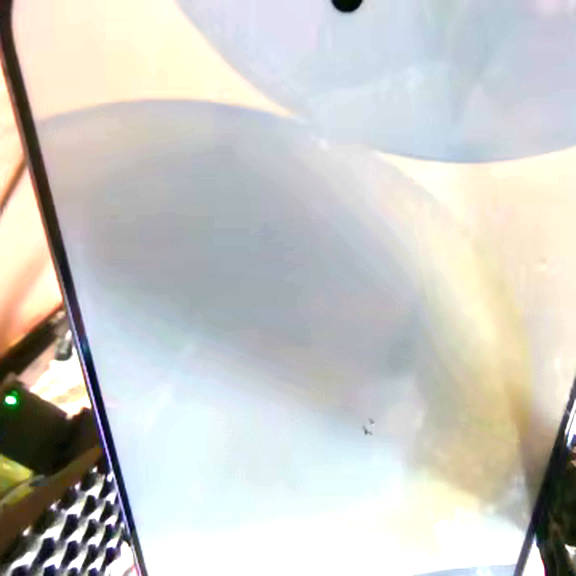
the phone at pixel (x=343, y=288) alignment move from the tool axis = right 0.5 cm, then up 4.1 cm
